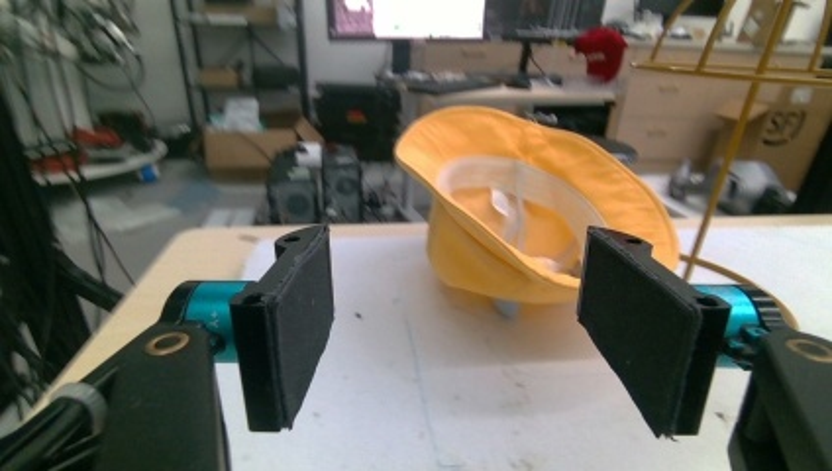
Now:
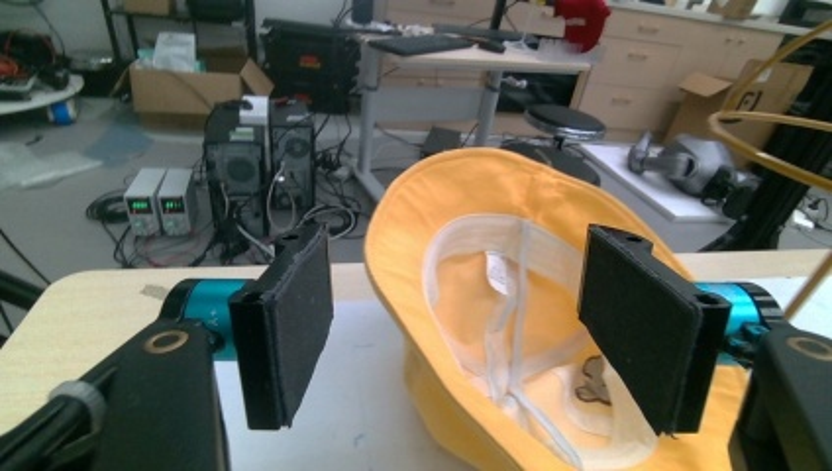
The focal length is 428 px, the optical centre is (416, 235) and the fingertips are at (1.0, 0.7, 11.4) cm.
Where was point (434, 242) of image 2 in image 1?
[447, 168]
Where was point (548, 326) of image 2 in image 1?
[544, 243]
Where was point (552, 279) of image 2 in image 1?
[543, 206]
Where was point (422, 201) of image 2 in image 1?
[437, 138]
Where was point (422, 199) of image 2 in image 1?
[437, 137]
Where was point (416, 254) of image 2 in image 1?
[434, 173]
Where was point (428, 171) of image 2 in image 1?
[440, 119]
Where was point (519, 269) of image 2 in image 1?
[517, 200]
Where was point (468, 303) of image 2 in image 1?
[479, 225]
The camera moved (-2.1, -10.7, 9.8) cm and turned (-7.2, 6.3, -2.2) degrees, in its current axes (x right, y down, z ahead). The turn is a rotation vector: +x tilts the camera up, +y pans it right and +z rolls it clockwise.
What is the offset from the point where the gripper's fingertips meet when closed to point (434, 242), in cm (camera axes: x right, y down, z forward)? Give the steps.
Same point in image 1: (447, 168)
Lens distortion: small
With the camera's turn undone = (447, 168) rotated by (7.2, -6.3, 2.2) degrees = (404, 112)
Parallax in y = 112 − 242 = -130 px
Pixels from centre = 112 − 235 = -123 px
Depth = (focal length × move down − pixels from centre × move ahead) ÷ parallax = (428 × (-10.7) − (-123) × 9.8) ÷ (-130) = (-4579.6 − (-1205.4)) ÷ (-130) = -3374.2 ÷ (-130) = 26.0 cm
Right of the camera = (x − centre x) × depth ÷ focal length = (434 − 416) × 26.0 ÷ 428 = 1.1 cm
Down from the camera = (y − centre y) × depth ÷ focal length = (242 − 235) × 26.0 ÷ 428 = 0.4 cm
From the fingertips = (right, down, depth) − fingertips = (1.1, 0.4, 26.0) − (1.0, 0.7, 11.4) = (0.1, -0.3, 14.6) cm
Is that point where the fingertips would close? no
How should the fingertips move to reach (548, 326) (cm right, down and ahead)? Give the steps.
Same point in image 1: (544, 243)
Lens distortion: small
With the camera's turn undone = (544, 243) rotated by (7.2, -6.3, 2.2) degrees = (495, 193)
Parallax in y = 193 − 326 = -133 px
Pixels from centre = 193 − 235 = -42 px
Depth = (focal length × move down − pixels from centre × move ahead) ÷ parallax = (428 × (-10.7) − (-42) × 9.8) ÷ (-133) = (-4579.6 − (-411.6)) ÷ (-133) = -4168 ÷ (-133) = 31.3 cm
Right of the camera = (x − centre x) × depth ÷ focal length = (548 − 416) × 31.3 ÷ 428 = 9.7 cm
Down from the camera = (y − centre y) × depth ÷ focal length = (326 − 235) × 31.3 ÷ 428 = 6.7 cm
From the fingertips = (right, down, depth) − fingertips = (9.7, 6.7, 31.3) − (1.0, 0.7, 11.4) = (8.7, 6.0, 19.9) cm
Is that point where the fingertips would close? no
